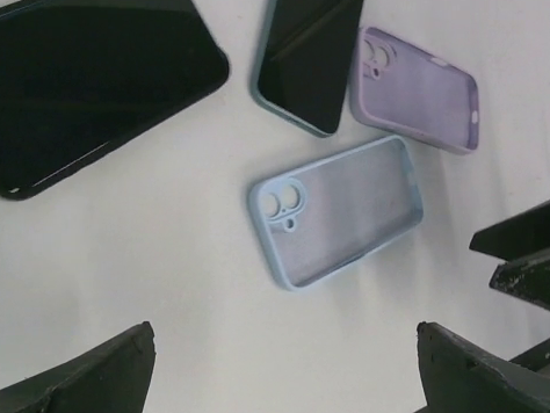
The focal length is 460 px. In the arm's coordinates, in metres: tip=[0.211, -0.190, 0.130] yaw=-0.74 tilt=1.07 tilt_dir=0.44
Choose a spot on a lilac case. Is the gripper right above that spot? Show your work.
Lilac case: pixel (409, 93)
Where the gripper would land: (156, 313)
Error right in the picture ≈ 0.206 m
Error up in the picture ≈ 0.173 m
Picture right, in the arm's axes = (cos(yaw), sin(yaw)) = (cos(-0.74), sin(-0.74)) = (0.738, -0.674)
Picture up, in the arm's axes = (-sin(yaw), cos(yaw)) = (0.674, 0.738)
Move = error right × picture right + error up × picture up = 0.206 × (0.738, -0.674) + 0.173 × (0.674, 0.738) = (0.269, -0.011) m
Target = tip + move = (0.211, -0.190) + (0.269, -0.011) = (0.480, -0.201) m
Distance to move = √(0.269² + (-0.011)²) = 0.269 m
Lined up (within 0.02 m)? 0.269 ≥ 0.02, so no
